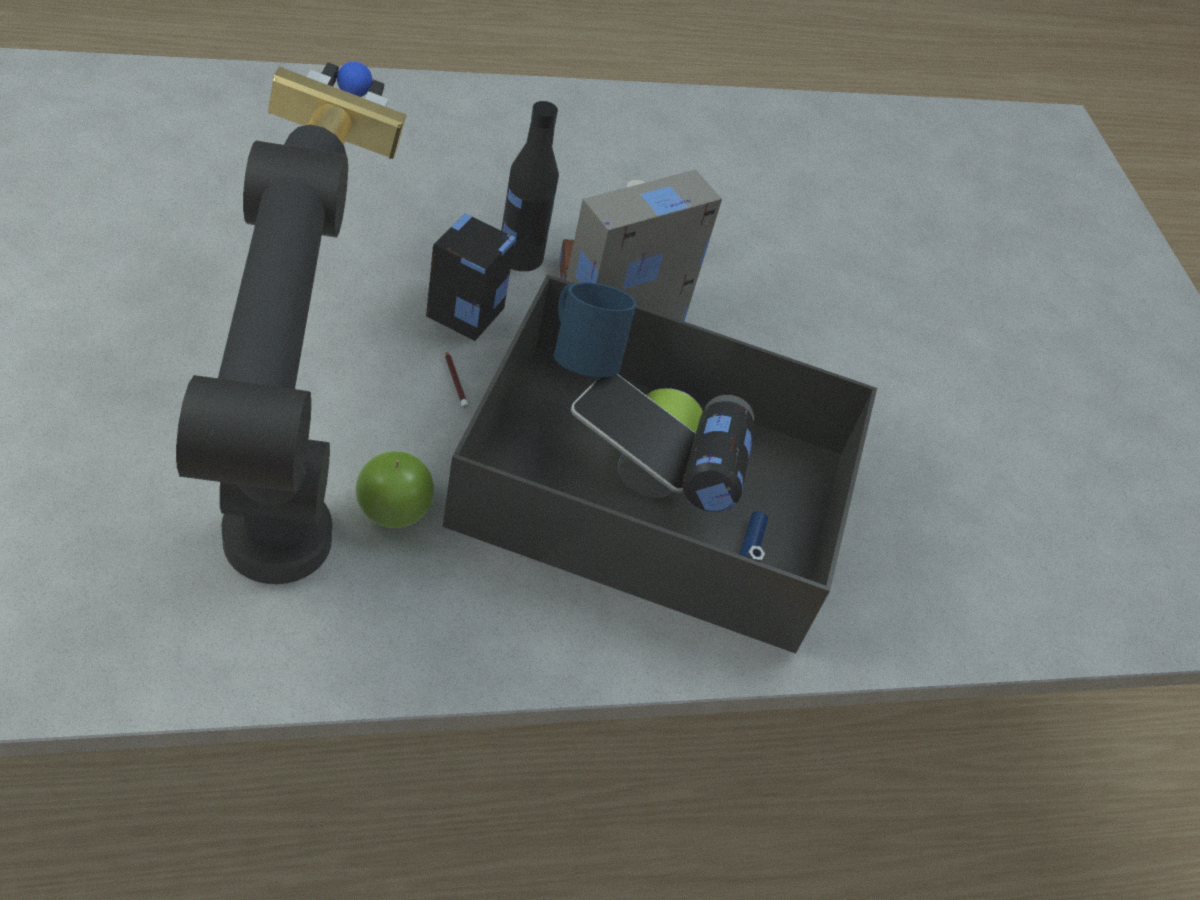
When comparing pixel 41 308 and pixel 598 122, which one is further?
pixel 598 122

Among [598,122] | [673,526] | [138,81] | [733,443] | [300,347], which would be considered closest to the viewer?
[300,347]

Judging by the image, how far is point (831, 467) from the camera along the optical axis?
5.148 ft

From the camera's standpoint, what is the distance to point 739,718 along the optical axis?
2.11 metres

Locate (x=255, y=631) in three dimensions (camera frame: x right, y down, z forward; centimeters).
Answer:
(-34.0, 17.9, 130.3)

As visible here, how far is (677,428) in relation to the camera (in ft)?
4.75

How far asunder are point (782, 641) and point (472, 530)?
0.35 meters

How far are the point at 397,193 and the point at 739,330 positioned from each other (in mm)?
489

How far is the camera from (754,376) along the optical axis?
1.54 metres

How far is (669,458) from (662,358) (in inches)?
6.98

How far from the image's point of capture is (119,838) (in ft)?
5.97

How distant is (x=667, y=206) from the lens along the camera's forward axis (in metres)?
1.51

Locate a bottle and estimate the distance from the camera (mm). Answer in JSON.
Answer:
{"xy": [532, 190], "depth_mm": 1597}

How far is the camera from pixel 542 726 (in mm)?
2040

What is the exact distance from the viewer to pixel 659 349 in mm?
1552

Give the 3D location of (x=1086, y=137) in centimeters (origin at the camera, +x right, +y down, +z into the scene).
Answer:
(78.3, -50.3, 212.5)

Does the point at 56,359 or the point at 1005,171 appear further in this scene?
the point at 1005,171

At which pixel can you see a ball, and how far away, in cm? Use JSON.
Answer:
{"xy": [354, 78], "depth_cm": 147.3}

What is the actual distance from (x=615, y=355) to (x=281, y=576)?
42.5 centimetres
